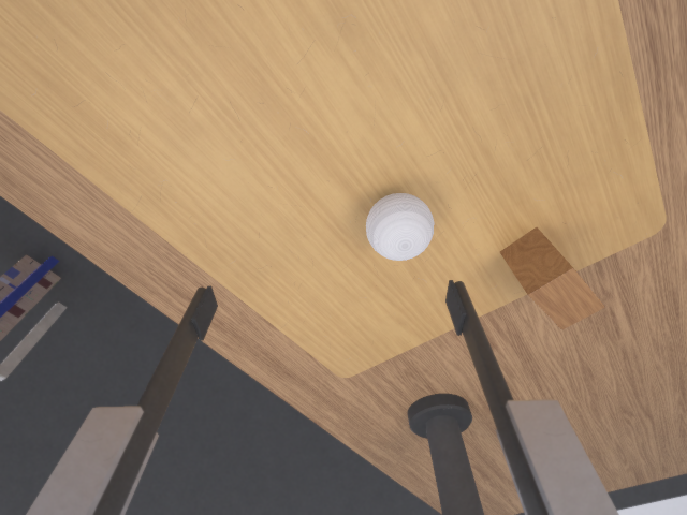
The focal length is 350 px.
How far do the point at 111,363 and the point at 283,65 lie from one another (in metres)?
2.137

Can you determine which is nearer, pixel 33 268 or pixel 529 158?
pixel 529 158

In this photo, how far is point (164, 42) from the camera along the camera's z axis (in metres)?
0.241

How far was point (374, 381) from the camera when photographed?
47.5cm

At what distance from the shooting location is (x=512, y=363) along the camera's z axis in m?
0.459

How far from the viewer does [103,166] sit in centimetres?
29.2

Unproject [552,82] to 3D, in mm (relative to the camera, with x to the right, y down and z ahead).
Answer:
(154, -130, 262)

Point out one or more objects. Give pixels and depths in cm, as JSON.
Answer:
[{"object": "block", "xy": [551, 279], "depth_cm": 29.3}, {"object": "ball", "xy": [399, 226], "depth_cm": 27.2}]

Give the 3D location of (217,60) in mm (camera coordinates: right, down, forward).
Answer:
(-88, -138, 249)

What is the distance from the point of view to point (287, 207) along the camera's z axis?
31.8cm

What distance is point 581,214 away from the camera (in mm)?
329

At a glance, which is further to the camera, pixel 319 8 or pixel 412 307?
pixel 412 307

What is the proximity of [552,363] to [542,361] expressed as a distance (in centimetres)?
1.5

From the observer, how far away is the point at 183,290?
373 mm

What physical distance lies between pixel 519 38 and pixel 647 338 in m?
0.405

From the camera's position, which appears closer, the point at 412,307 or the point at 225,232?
the point at 225,232

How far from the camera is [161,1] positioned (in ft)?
0.749

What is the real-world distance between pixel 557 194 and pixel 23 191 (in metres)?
0.465
